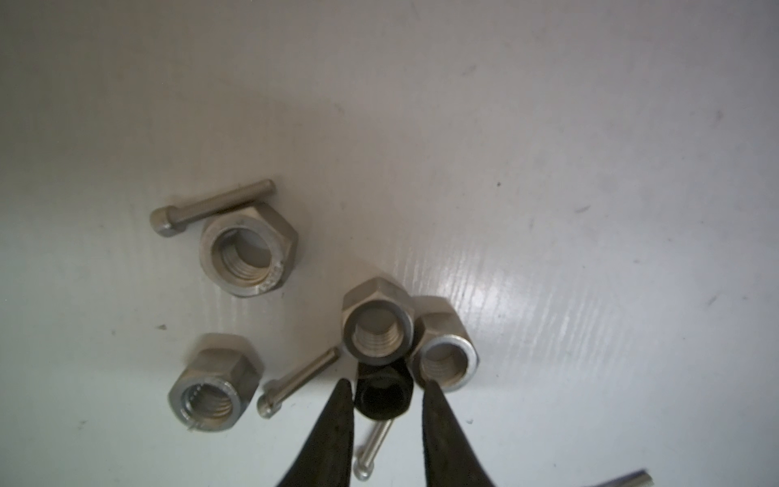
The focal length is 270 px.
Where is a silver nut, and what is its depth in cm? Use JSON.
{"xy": [231, 242], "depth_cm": 8.4}
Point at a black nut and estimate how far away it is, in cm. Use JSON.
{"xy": [385, 382], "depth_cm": 9.7}
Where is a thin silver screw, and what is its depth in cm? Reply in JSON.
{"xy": [168, 218], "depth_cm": 8.0}
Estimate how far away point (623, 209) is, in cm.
9.2
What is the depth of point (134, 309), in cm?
9.3
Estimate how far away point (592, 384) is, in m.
0.113
